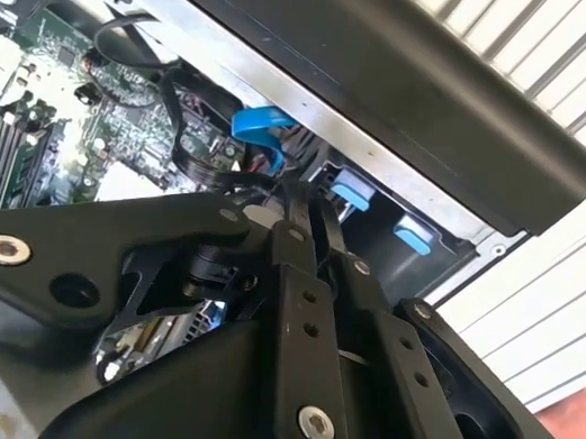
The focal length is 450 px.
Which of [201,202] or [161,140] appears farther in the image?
[161,140]

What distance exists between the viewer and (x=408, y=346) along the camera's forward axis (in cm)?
9.5

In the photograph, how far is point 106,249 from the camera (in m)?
0.08

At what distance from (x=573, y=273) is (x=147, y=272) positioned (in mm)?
362

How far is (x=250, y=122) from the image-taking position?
16.5 centimetres

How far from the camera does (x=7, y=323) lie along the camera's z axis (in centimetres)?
6.4

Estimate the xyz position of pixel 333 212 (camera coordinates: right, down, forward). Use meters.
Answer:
(0.014, -0.002, 0.152)

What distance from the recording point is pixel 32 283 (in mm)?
66

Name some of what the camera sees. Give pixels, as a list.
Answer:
- blue cable (259, 125)
- black wire (225, 176)

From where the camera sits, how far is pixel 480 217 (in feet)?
0.53

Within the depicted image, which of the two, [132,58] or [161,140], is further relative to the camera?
[161,140]

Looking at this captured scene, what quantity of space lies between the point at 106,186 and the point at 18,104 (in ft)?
0.29

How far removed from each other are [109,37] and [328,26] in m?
0.23

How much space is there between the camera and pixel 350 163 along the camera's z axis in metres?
0.17

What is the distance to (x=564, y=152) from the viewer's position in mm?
149

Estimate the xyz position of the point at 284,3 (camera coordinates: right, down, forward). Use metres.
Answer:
(-0.003, -0.065, 0.134)

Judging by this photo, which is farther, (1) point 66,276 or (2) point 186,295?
(2) point 186,295

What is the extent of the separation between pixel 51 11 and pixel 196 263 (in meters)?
0.28
